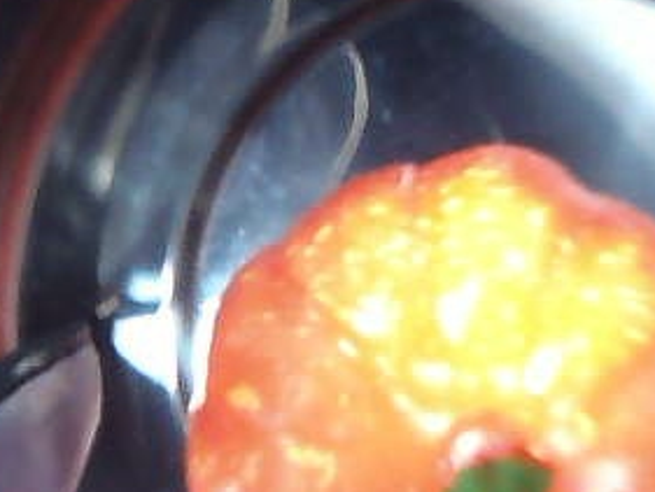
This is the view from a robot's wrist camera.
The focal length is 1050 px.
the surface at (182, 54)/the surface at (199, 425) farther from lens ... the surface at (182, 54)
the orange pumpkin at (465, 385) observed depth ... 134 mm
point-to-point distance the surface at (3, 383)–the orange pumpkin at (465, 385) ... 53 mm
